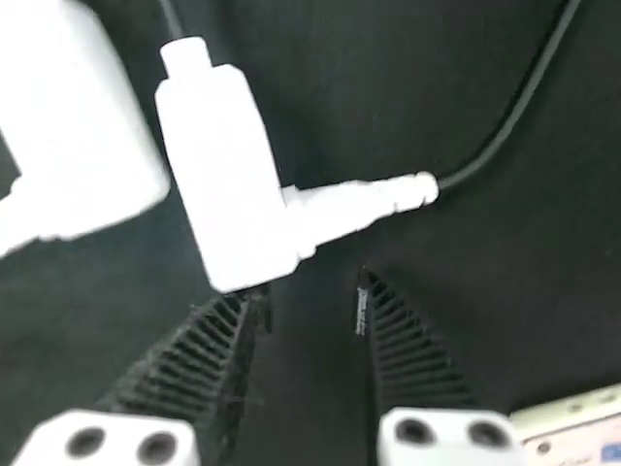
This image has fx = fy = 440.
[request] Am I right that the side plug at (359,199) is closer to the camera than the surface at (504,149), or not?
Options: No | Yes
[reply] Yes
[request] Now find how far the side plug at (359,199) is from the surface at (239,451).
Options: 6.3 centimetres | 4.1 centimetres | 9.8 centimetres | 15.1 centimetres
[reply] 9.8 centimetres
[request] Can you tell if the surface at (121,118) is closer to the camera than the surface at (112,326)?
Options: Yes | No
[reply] Yes
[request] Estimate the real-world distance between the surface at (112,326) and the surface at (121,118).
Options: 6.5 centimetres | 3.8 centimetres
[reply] 6.5 centimetres
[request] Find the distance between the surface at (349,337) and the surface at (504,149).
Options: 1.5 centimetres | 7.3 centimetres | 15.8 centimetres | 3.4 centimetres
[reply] 7.3 centimetres
